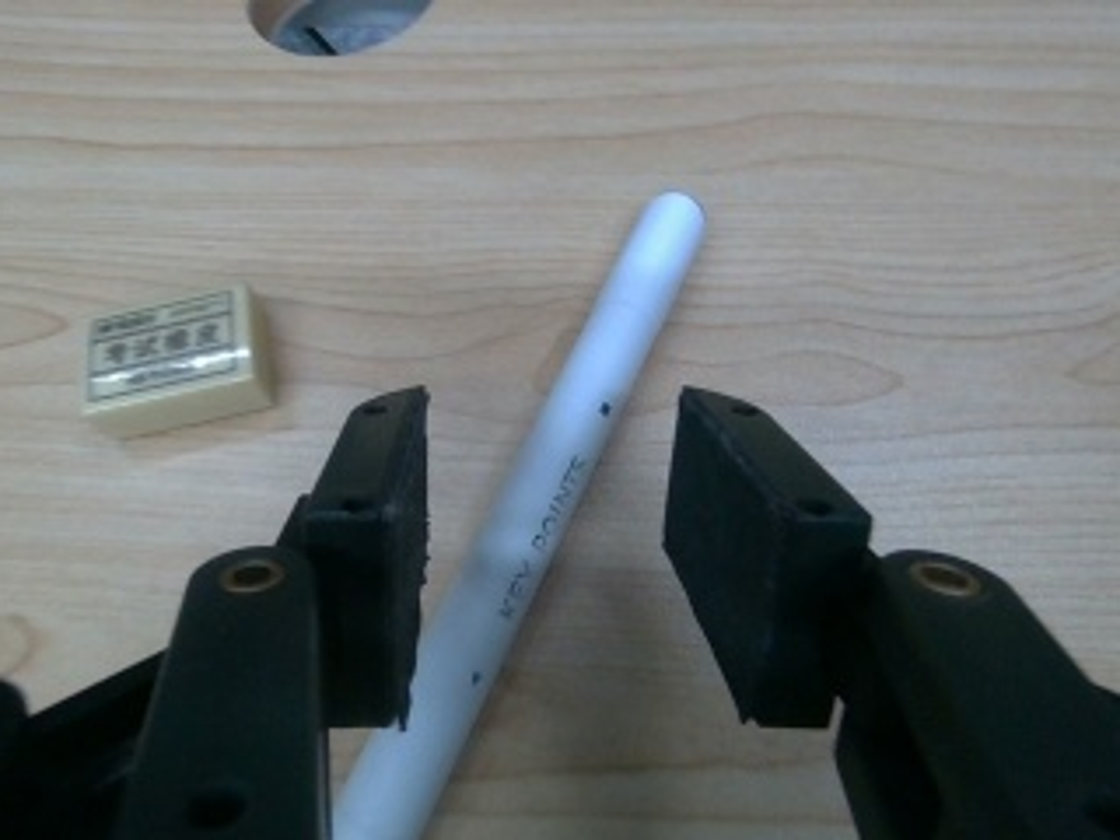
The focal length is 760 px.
[request] For the small eraser and the white stick, which is farther from the camera?
[reply] The small eraser.
[request] How long is the small eraser in actual size?
[reply] 1.3in.
[request] Jaw opening for the small eraser?
[reply] 0.9in.
